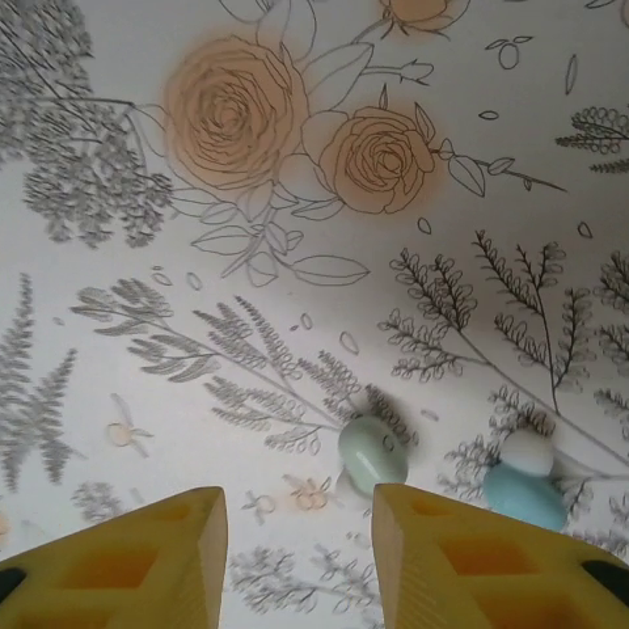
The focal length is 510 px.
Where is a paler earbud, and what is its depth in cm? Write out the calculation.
Location: (372, 452)
Opposite edges: (345, 467), (399, 440)
Apparent size = √((399 − 345)² + (467 − 440)²) = 60 px
Actual size ≈ 1.6 cm
Depth = focal length × actual size / apparent size = 510 × 1.6 / 60 = 13.6 cm
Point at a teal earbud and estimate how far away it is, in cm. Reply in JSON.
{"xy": [523, 488], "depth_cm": 12.7}
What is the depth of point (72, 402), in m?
0.166
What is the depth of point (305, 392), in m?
0.147
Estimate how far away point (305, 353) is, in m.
0.145
